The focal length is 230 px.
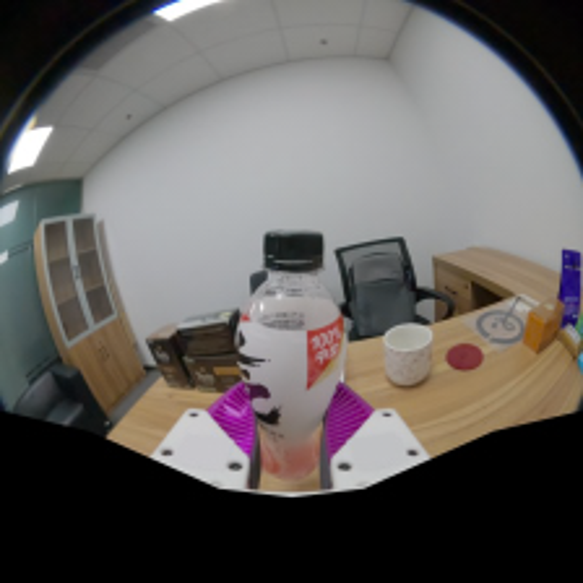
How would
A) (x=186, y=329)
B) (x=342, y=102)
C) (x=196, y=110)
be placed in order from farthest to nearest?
(x=196, y=110), (x=342, y=102), (x=186, y=329)

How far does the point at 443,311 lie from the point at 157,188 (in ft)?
7.665

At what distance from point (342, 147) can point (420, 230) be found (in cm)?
82.9

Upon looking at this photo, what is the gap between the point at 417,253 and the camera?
149.6cm

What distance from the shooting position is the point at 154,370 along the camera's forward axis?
7.044 feet

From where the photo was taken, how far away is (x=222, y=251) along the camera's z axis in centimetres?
165.2

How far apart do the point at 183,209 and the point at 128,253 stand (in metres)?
0.773

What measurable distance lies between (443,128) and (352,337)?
1.603 metres

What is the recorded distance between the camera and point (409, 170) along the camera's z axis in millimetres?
1335

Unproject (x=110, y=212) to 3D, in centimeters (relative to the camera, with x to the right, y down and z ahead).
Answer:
(-186.8, -80.9, 165.5)

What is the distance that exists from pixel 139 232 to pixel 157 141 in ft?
2.872

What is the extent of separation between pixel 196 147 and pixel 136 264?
118.5cm

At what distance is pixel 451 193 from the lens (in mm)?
1321

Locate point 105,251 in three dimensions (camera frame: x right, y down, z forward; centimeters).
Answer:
(-198.6, -42.1, 176.7)

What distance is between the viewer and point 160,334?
1.525 ft

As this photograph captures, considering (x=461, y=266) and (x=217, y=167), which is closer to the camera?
(x=461, y=266)

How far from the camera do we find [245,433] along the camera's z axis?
3.15 inches

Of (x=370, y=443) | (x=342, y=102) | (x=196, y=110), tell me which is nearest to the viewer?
(x=370, y=443)

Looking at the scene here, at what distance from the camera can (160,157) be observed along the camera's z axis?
1478 mm

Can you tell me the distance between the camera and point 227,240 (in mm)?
1628

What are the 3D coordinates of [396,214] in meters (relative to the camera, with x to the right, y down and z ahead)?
(0.750, -0.543, 1.442)

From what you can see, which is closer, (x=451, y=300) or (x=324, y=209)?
(x=451, y=300)

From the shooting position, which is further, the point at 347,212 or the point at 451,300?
the point at 347,212
